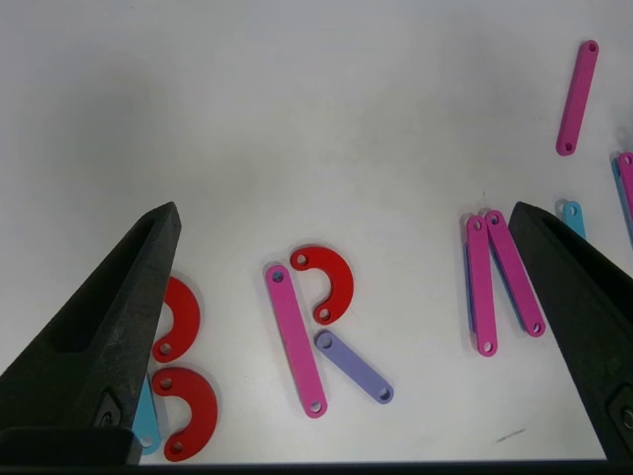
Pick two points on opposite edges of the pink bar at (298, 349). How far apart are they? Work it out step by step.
Real size ≈ 13.2 cm
Edge pixels: (274, 266), (318, 416)
Size in the image = √((318 − 274)² + (416 − 266)²) = 156 px
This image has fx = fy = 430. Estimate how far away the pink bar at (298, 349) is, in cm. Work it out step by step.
Distance = focal length × real size / size in the image = 430 × 13.2 / 156 = 36.4 cm
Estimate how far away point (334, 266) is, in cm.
37.0
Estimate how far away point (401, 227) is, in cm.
39.0
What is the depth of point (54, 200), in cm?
32.7
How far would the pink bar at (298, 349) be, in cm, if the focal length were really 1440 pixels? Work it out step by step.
Distance = focal length × real size / size in the image = 1440 × 13.2 / 156 = 121.8 cm
